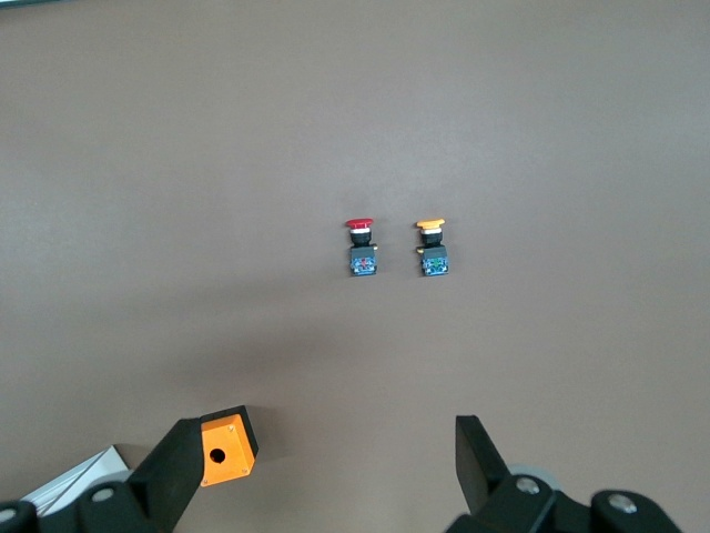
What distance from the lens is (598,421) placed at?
2.148 ft

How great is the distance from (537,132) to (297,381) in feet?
1.633

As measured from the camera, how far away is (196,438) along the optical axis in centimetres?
14.5

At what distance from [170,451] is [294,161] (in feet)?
1.701

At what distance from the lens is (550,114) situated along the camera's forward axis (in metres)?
0.597

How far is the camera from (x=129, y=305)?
2.047 ft

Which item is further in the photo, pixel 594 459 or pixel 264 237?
pixel 594 459

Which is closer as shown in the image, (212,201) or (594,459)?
(212,201)

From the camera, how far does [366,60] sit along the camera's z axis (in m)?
0.585

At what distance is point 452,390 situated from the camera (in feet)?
2.120

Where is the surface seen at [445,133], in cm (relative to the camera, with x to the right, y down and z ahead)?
(12.3, -18.8, 59.9)

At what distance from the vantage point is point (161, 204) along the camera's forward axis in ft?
1.989

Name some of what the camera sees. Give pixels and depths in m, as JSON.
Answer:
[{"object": "orange box", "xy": [227, 448], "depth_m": 0.587}]

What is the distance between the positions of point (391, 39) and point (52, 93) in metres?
0.471

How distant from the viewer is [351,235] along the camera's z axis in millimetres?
615

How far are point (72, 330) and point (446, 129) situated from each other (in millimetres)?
615

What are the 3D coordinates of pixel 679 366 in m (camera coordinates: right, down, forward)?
(0.489, 0.150, 0.645)
